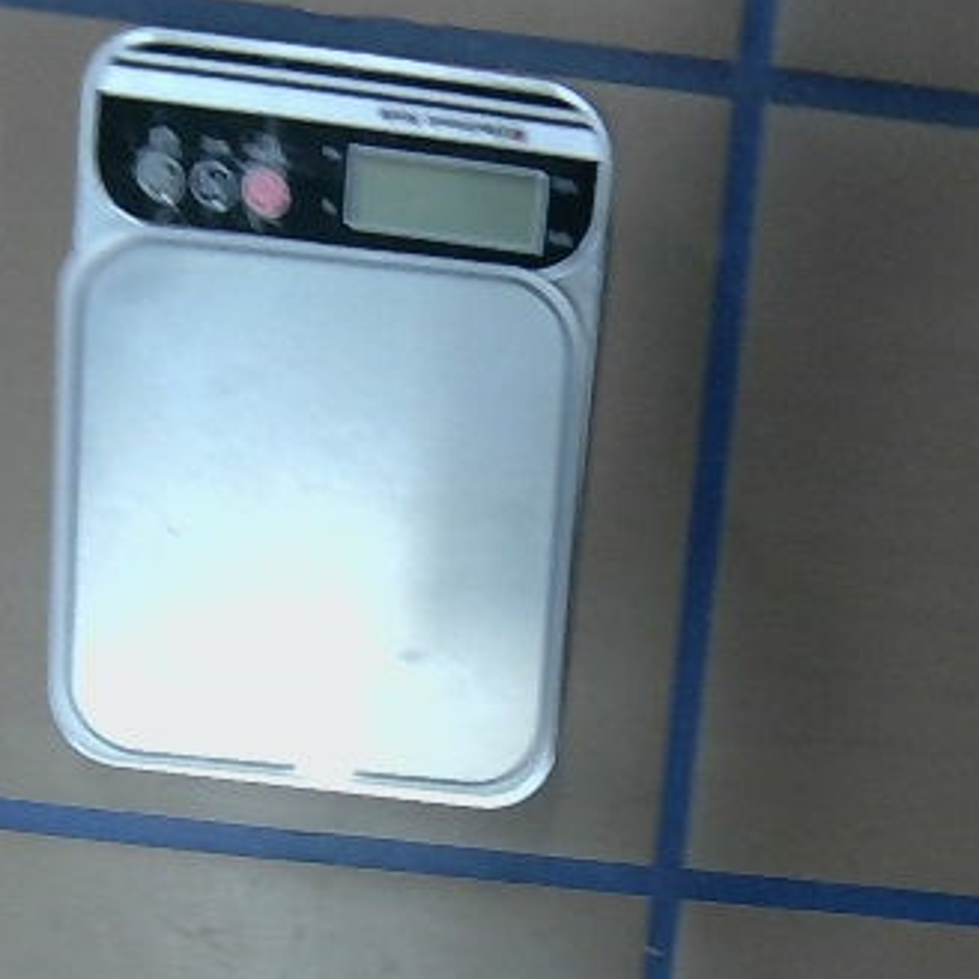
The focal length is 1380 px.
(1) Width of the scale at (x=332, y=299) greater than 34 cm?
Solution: No
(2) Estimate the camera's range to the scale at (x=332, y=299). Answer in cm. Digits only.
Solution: 37.3
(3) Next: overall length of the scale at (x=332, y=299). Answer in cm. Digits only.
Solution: 20.0
